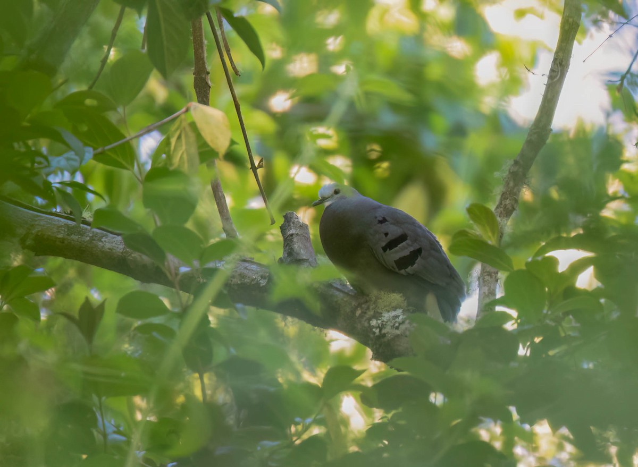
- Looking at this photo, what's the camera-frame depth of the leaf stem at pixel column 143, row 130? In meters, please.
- Relative to the camera, the leaf stem at pixel column 143, row 130 sits at a depth of 0.881 m.
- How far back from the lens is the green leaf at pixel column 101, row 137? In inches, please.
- The camera sees the green leaf at pixel column 101, row 137 at a depth of 34.4 in.
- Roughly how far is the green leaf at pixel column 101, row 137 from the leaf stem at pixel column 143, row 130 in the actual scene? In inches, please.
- The estimated distance from the leaf stem at pixel column 143, row 130 to the green leaf at pixel column 101, row 137 is 1.7 in.
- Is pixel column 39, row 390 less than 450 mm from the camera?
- no
